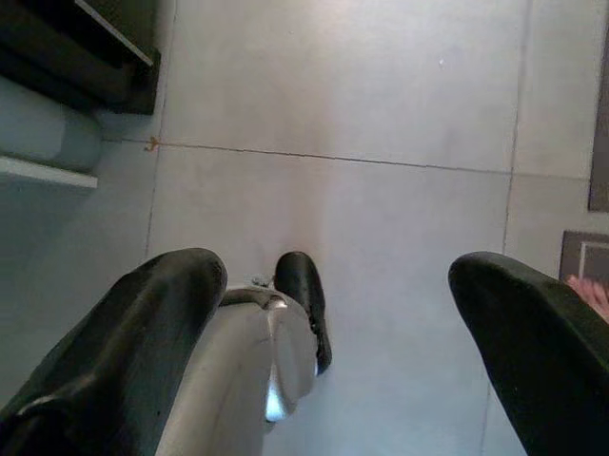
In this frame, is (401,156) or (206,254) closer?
(206,254)

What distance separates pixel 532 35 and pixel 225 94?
513 mm

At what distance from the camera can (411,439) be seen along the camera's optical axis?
62.3 cm

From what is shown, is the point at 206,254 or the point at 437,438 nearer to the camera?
the point at 206,254

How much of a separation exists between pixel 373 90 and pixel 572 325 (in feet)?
2.021

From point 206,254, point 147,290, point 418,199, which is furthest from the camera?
point 418,199

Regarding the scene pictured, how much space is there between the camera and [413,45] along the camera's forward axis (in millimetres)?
625

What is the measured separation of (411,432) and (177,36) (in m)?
0.782

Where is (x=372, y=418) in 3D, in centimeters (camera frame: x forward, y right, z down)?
(63.0, 11.1, 31.9)

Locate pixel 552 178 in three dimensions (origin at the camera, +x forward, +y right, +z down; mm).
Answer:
(619, 404, -79)

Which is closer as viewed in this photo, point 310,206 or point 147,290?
point 147,290

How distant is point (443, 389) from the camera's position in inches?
24.03

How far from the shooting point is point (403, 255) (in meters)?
0.615

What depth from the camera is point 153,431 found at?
70 millimetres

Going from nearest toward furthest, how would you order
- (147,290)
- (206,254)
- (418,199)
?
1. (147,290)
2. (206,254)
3. (418,199)

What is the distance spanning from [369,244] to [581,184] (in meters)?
0.356

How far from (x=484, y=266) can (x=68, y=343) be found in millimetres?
86

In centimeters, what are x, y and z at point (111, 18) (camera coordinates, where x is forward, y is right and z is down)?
(50.3, -25.8, -27.8)

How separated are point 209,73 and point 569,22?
1.933 feet

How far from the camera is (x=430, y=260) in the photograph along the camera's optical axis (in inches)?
24.07

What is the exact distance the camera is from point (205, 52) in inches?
25.88

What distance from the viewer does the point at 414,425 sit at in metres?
0.619

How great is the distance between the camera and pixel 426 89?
61.6 centimetres
